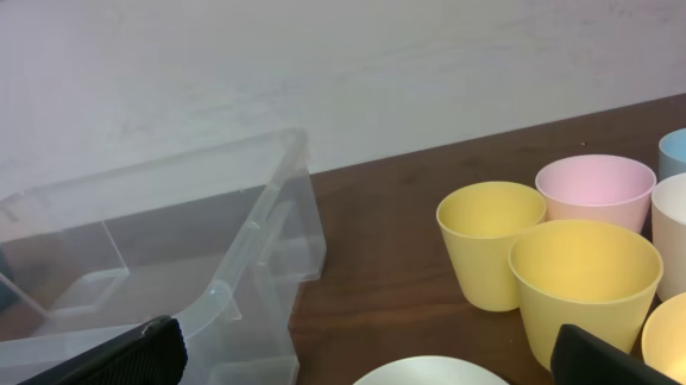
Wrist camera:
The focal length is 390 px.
The lateral shift required before the jaws line up with the container at (180, 237) is 220 mm left.
In this image, the smaller yellow cup at (491, 208) sits on the gripper's right.
The gripper's remaining advance to be level with the container at (180, 237) is 332 mm.
The forward offset of the smaller yellow cup at (491, 208) from the gripper's fingertips along the gripper's axis is 217 mm.
